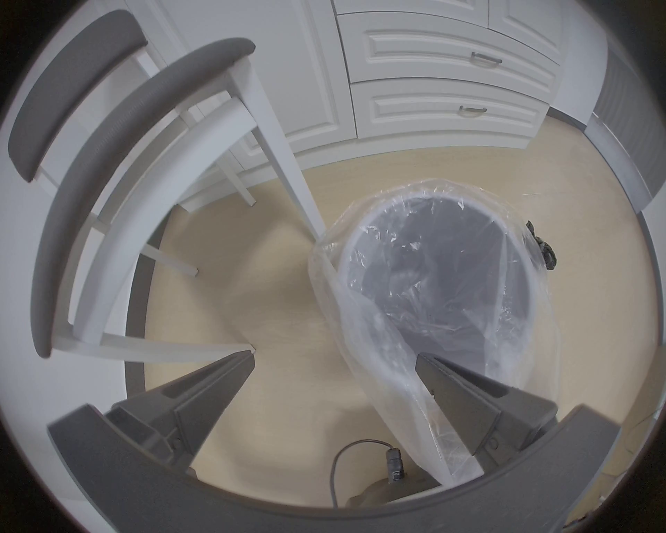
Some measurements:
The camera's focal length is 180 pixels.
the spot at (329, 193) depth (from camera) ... 0.55 meters
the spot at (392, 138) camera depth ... 0.51 meters
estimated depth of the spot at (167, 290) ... 0.56 meters
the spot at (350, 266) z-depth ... 0.20 meters
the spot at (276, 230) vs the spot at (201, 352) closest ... The spot at (201, 352)
